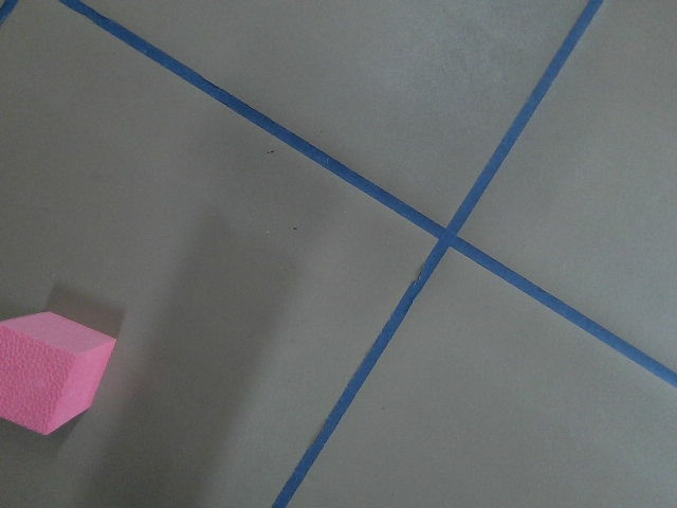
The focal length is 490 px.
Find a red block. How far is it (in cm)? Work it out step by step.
Position in the image: (53, 357)
Edges: (21, 424), (63, 318)
Size in pixels = √((63 - 21)² + (424 - 318)²) = 114 px
Actual size ≈ 8.3 cm
Distance = focal length · actual size / size in pixels = 490 · 8.3 / 114 = 35.7 cm
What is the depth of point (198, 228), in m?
0.40
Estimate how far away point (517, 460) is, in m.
0.40
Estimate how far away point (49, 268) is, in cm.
39.3
